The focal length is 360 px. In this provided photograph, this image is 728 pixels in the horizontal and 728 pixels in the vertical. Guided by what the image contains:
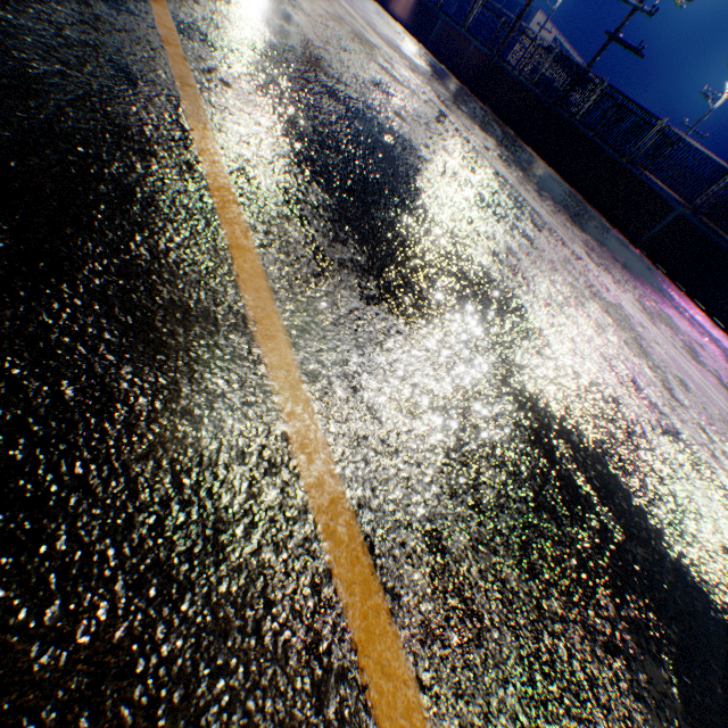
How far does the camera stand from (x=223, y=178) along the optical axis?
1.89m

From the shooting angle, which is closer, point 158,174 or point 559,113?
point 158,174

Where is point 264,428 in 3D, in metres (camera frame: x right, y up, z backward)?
(-0.31, -0.20, -1.15)

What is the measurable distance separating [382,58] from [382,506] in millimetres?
9685

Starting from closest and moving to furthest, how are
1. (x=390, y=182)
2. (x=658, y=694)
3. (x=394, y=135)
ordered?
(x=658, y=694) → (x=390, y=182) → (x=394, y=135)

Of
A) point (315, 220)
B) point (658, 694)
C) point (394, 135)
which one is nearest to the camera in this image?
point (658, 694)

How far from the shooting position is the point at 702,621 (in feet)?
5.58

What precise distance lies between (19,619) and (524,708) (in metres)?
1.26

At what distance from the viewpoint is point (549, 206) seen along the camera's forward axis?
7.29 m

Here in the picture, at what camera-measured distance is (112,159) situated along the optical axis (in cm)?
154

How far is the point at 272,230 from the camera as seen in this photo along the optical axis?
6.01ft

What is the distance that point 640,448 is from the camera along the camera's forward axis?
2.51 metres

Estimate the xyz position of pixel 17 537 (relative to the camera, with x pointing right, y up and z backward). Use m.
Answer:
(-0.69, -0.35, -0.73)

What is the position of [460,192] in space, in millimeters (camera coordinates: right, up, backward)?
(1119, 1993, -4238)

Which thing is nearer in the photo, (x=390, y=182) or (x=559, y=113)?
(x=390, y=182)

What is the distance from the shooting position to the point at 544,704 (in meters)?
1.08

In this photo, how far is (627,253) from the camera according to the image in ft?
30.5

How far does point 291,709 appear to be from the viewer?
2.57 feet

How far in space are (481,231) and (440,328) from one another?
2134 millimetres

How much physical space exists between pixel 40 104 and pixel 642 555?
3386 mm

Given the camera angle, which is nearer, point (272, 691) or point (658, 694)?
point (272, 691)

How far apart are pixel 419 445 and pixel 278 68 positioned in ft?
12.9

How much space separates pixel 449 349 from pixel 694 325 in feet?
27.8
